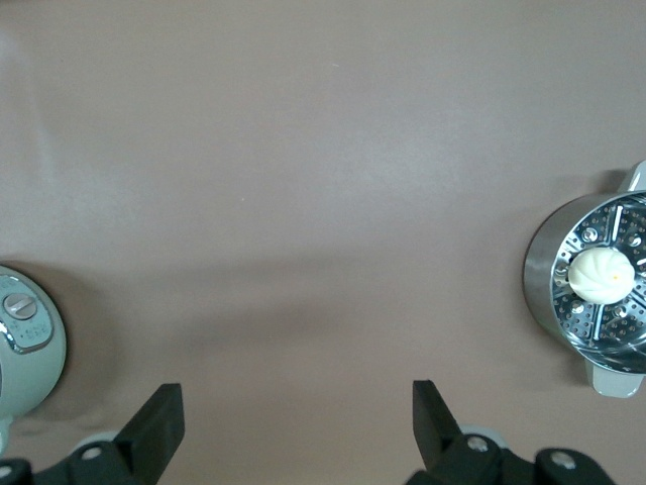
> Please report the distance between the lens and the spot at [285, 341]. Use cm.
Its depth is about 60.1 centimetres.
> what is distance of the spot at [413, 316] to the camera
Use cm.
The depth is 58.6 centimetres.
> If I drew a straight line from the spot at [285, 341] to the spot at [413, 316], how long would it be, in cm?
The distance is about 19.8 centimetres.
> I'd like the distance from the camera to the spot at [143, 54]. Use cm.
Around 56.7 centimetres.
> What depth does the camera see the spot at [496, 426] at, in cm?
Close to 59.7 centimetres.
> Checking: how far is the spot at [130, 266] from my camera right now, in cm?
60.2 centimetres or so.
